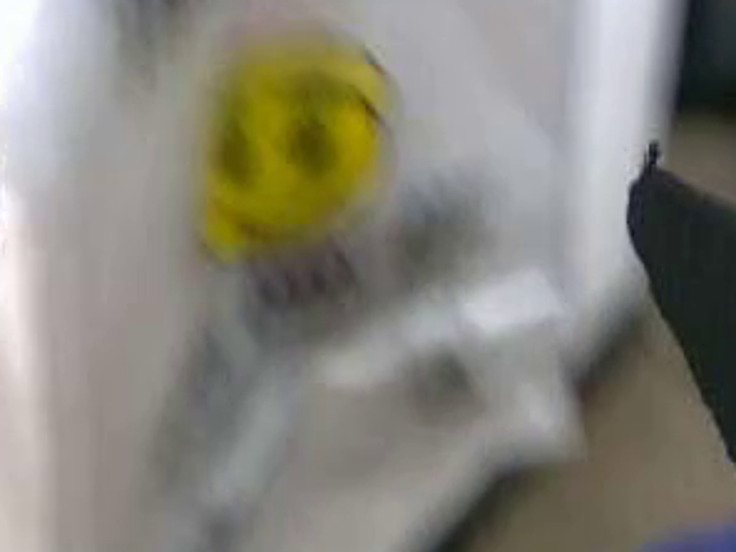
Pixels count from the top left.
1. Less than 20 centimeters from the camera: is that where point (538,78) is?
No
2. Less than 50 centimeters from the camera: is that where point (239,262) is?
Yes
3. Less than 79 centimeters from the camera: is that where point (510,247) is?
Yes
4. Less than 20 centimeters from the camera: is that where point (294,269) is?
No
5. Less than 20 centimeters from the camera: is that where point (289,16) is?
No
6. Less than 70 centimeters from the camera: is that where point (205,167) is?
Yes
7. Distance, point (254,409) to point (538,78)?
About 17 centimeters
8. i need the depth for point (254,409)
About 33 centimeters
